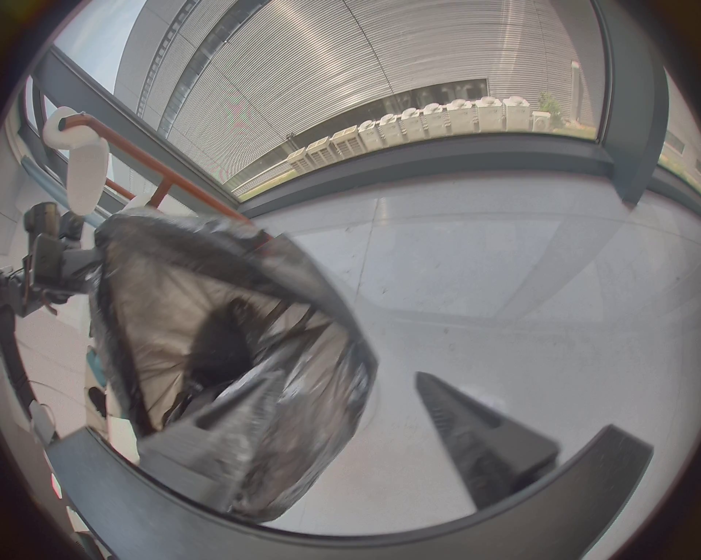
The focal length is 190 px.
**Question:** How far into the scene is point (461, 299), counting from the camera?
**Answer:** Its depth is about 12 in.

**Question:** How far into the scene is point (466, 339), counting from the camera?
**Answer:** Its depth is about 11 in.

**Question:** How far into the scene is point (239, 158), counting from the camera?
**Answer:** Its depth is about 23 in.

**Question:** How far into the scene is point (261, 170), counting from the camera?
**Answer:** Its depth is about 25 in.

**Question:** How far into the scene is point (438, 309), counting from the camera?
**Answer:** Its depth is about 12 in.

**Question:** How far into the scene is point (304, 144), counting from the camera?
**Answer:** Its depth is about 20 in.

